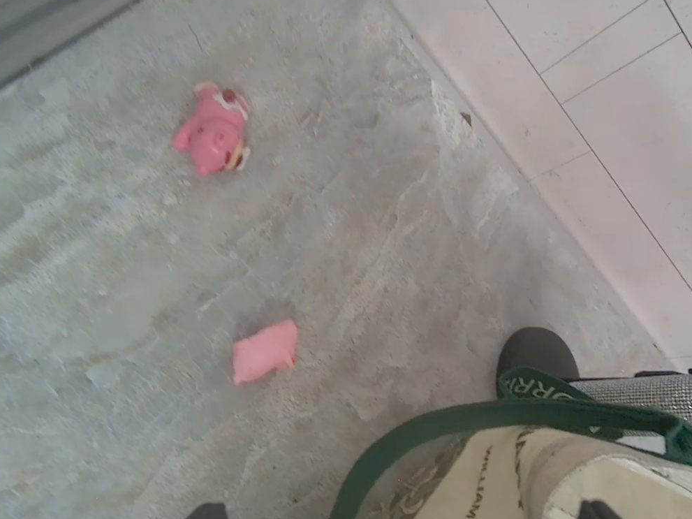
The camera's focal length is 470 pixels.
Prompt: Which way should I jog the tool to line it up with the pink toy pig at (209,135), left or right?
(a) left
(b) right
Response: a

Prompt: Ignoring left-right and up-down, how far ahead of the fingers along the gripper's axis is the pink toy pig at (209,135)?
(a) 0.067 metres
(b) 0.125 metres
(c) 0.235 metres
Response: c

